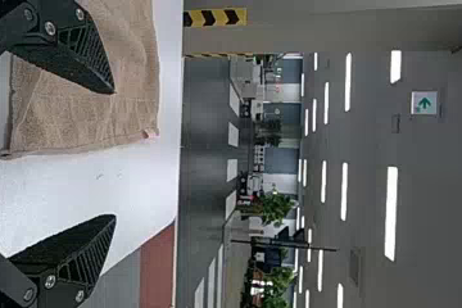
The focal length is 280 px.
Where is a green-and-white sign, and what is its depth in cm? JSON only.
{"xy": [424, 99], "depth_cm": 276.2}
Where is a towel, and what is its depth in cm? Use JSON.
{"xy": [68, 119], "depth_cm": 30.1}
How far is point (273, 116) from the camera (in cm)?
1017.7
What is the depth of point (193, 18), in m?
2.264
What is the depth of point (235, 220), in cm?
818.0
